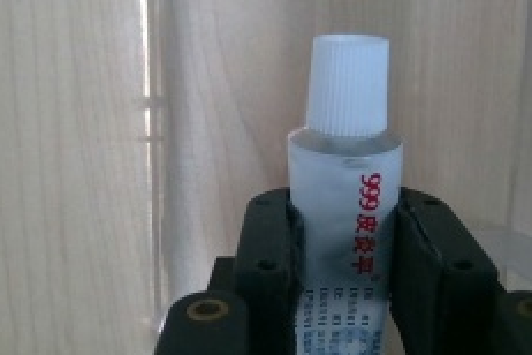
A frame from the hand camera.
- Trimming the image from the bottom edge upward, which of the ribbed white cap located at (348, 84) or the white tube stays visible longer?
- The ribbed white cap.
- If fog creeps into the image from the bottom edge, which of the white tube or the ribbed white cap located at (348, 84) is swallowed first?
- The white tube.
